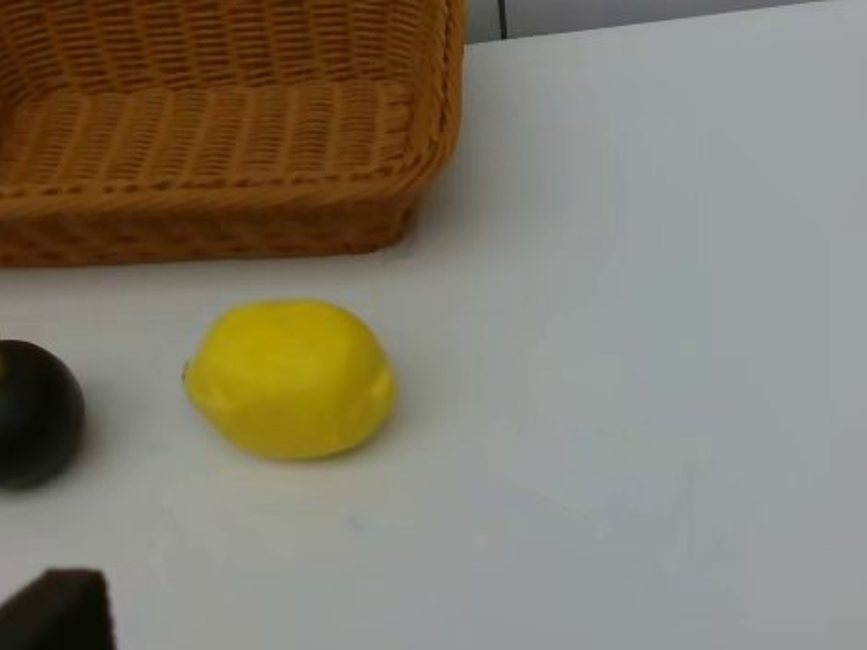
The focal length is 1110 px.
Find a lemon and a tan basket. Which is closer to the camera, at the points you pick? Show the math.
Lemon: at (290, 376), depth: about 43.6 cm
Tan basket: at (232, 116), depth: about 63.4 cm
Comparison: 43.6 < 63.4
Closer to the camera: lemon
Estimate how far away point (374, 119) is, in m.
0.62
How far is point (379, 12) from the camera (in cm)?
62.4
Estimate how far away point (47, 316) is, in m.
0.54
